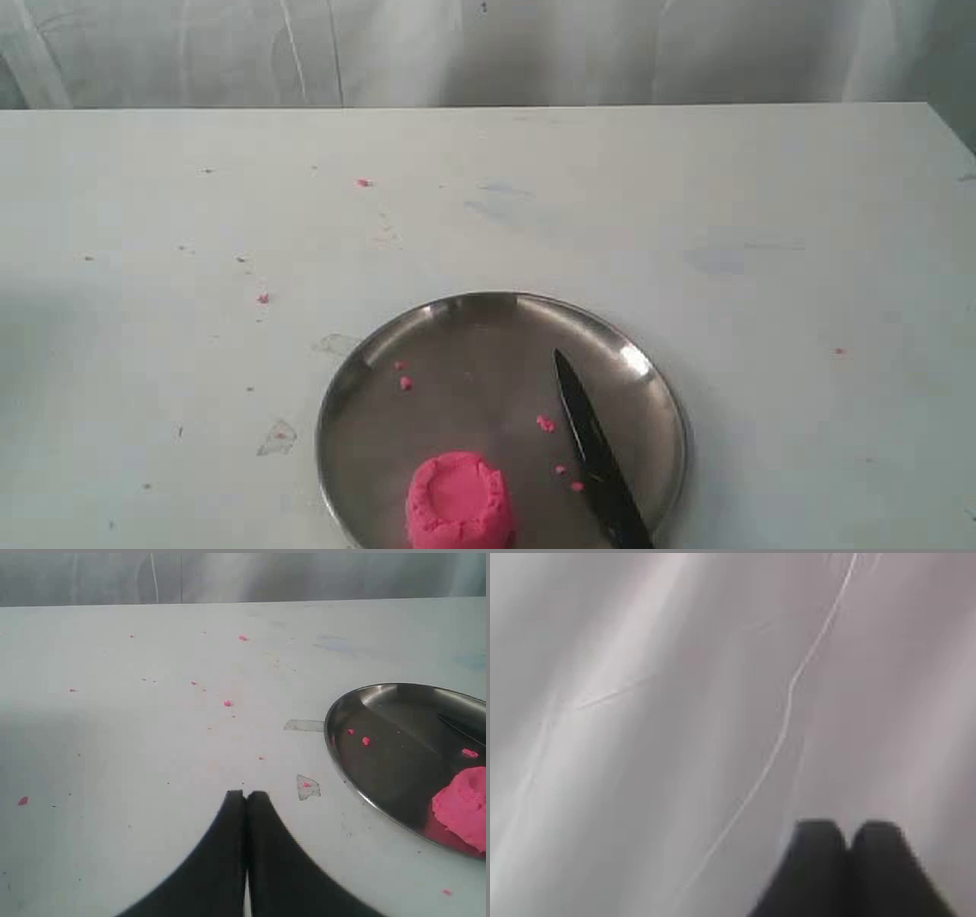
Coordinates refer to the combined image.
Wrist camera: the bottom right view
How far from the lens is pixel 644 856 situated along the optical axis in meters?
0.759

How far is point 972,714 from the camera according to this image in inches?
28.62

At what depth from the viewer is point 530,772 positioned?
773 mm

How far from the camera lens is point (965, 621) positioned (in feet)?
2.410

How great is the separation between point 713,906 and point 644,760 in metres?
0.127

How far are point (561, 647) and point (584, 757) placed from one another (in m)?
0.093

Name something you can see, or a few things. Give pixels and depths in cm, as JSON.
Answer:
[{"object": "white curtain", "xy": [706, 566], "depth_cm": 75.4}]

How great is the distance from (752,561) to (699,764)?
17.2 cm

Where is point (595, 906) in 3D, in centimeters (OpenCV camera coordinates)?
(-10.6, 13.3, 76.1)

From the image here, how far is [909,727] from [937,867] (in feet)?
0.366

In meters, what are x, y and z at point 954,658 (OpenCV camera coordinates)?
(0.180, -0.061, 0.734)

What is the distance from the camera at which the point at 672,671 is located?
29.73 inches

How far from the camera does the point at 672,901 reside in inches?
29.80

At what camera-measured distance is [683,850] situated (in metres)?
0.756

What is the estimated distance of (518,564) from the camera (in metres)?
0.775
